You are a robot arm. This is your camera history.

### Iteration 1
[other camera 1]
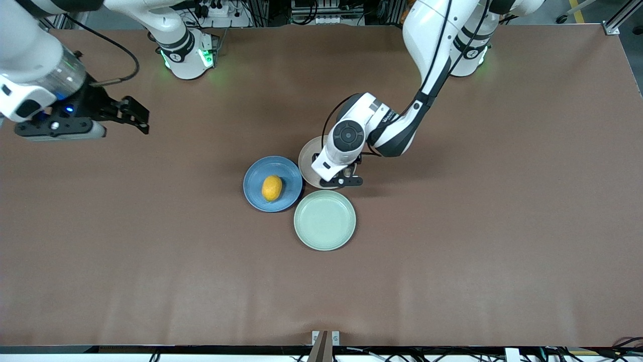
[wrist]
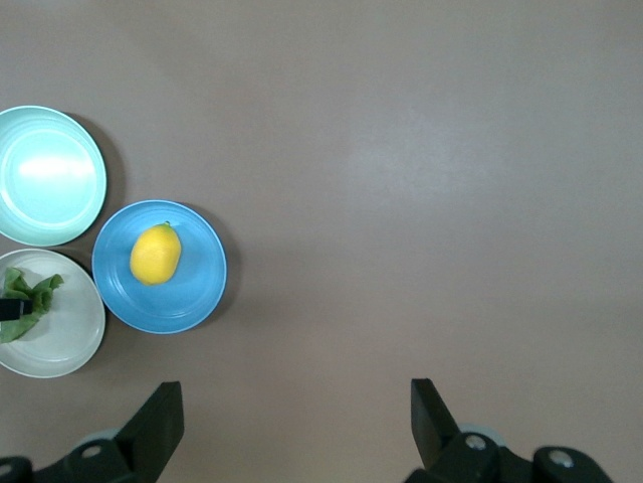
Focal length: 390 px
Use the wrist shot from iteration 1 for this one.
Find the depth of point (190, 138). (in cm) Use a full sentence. The camera is separated from point (190, 138) by 56.3 cm.

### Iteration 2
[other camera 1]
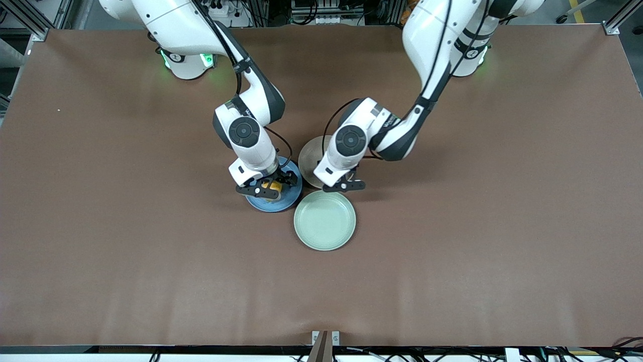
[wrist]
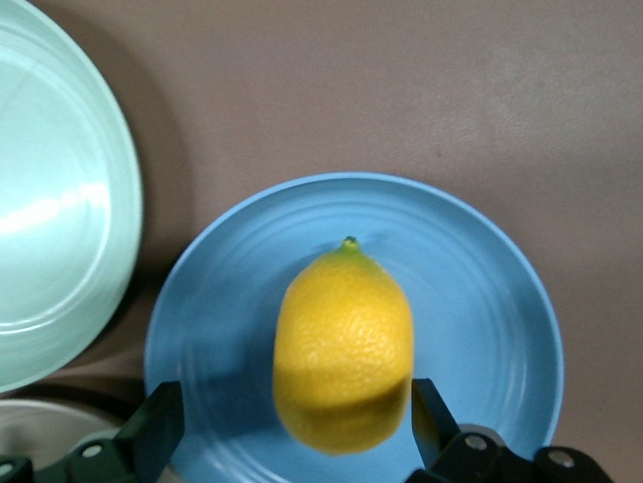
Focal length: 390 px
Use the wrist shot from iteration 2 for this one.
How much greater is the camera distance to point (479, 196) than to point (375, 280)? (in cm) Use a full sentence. Measured from the camera, point (479, 196) sits behind point (375, 280) by 3.6 cm.
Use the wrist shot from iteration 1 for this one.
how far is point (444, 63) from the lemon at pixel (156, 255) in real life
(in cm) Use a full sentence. The direct distance between the lemon at pixel (156, 255) and point (444, 63) works out to 47.9 cm.
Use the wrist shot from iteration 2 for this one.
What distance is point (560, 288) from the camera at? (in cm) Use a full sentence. The distance from the camera to point (560, 288) is 19.7 cm.
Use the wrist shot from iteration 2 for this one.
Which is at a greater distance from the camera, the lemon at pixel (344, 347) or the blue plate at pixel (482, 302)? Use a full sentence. Comparing the lemon at pixel (344, 347) with the blue plate at pixel (482, 302), the object at greater depth is the blue plate.
